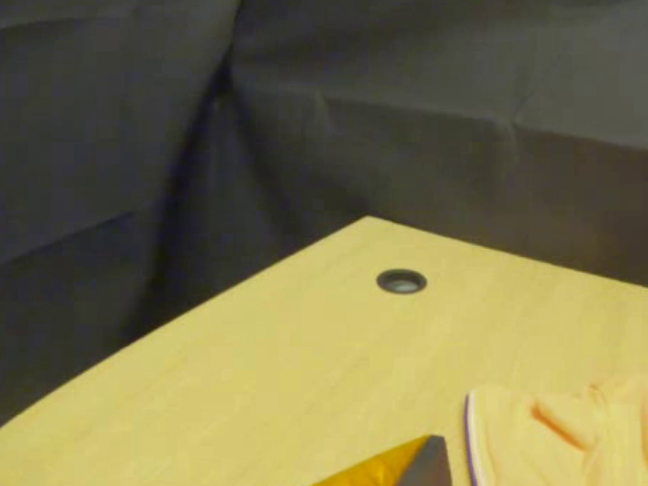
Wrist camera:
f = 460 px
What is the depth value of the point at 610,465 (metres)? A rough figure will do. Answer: 0.23 metres
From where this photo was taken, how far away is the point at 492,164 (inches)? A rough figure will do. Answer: 22 inches
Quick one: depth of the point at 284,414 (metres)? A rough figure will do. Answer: 0.33 metres
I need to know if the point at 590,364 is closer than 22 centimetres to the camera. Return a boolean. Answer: False
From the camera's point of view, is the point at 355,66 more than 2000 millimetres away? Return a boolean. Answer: False
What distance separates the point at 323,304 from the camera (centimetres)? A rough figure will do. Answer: 48 centimetres
